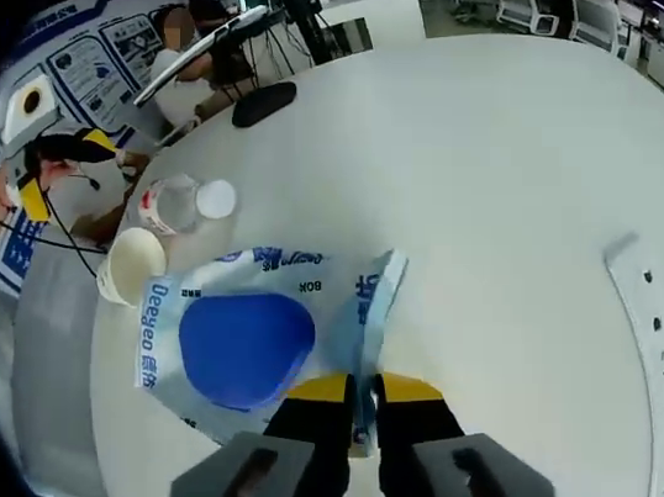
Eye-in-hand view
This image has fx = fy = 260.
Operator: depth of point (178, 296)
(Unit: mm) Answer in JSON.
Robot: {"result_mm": 182}
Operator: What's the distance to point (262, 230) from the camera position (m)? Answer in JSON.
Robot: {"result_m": 0.197}
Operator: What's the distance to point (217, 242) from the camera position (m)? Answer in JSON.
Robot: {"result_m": 0.211}
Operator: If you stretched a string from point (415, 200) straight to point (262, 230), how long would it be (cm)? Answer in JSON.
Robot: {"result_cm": 11.5}
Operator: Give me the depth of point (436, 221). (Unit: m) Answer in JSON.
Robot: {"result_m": 0.149}
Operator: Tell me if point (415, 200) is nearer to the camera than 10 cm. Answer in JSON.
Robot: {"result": false}
